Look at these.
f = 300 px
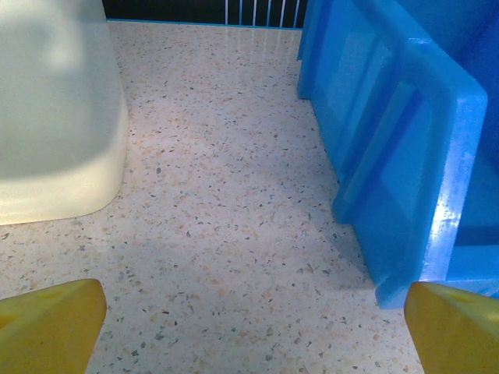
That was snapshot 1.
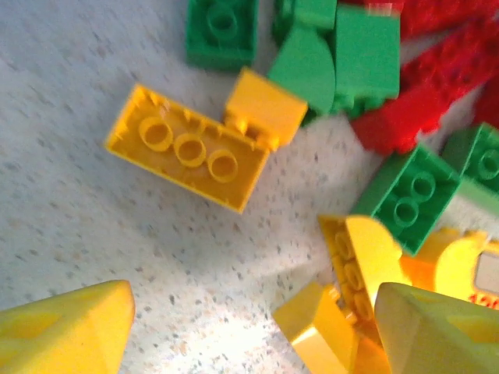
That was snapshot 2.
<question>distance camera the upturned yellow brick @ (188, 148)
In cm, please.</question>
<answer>It's 13.4 centimeters away.</answer>
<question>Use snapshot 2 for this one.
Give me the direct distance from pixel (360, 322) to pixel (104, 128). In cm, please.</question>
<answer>Straight line: 15.8 centimeters.</answer>
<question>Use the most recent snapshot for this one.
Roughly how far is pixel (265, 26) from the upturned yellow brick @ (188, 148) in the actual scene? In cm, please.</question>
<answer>They're about 8.3 centimeters apart.</answer>
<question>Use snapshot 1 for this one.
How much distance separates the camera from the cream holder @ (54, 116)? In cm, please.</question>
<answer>About 13.6 centimeters from the camera.</answer>
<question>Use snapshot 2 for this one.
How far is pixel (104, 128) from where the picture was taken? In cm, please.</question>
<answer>About 14.7 centimeters from the camera.</answer>
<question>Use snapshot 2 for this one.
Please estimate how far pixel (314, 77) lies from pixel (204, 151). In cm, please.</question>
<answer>5.8 centimeters</answer>
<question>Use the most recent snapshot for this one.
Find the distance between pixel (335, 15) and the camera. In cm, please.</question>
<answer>13.6 centimeters.</answer>
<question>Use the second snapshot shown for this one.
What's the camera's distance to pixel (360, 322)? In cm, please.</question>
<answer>Looks like 15.0 centimeters.</answer>
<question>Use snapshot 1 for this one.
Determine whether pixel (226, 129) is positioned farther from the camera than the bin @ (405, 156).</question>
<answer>Yes</answer>
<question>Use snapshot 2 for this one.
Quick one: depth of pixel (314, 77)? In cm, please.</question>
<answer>Close to 13.3 centimeters.</answer>
